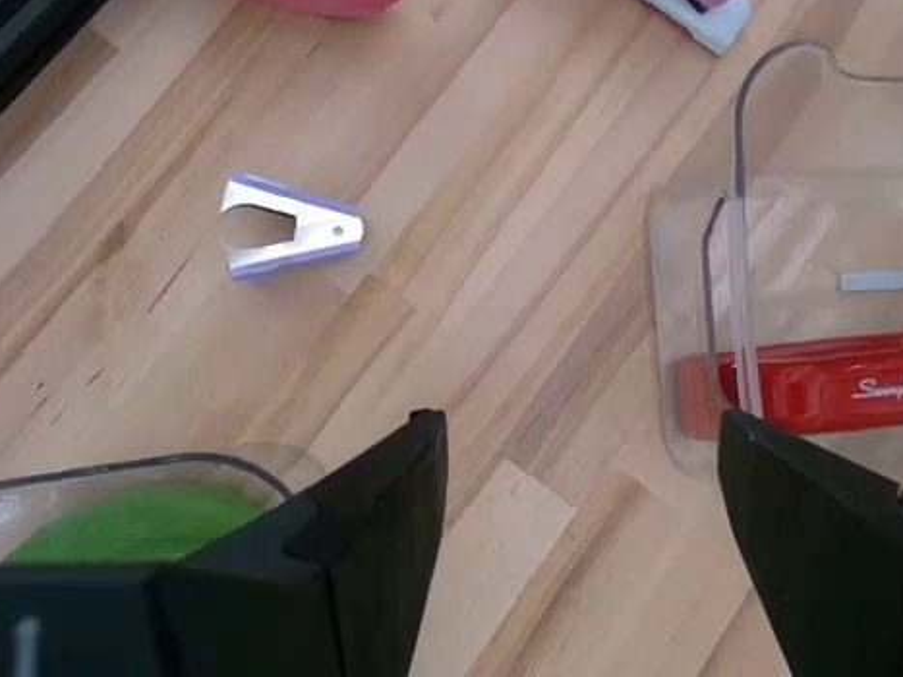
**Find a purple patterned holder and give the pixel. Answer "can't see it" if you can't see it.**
can't see it

**What left-right shift would put the TCP in line with the lavender staple remover located at [327, 229]? [cm] Use signs: + is right. Answer "can't see it" if you can't see it.**
-9.5

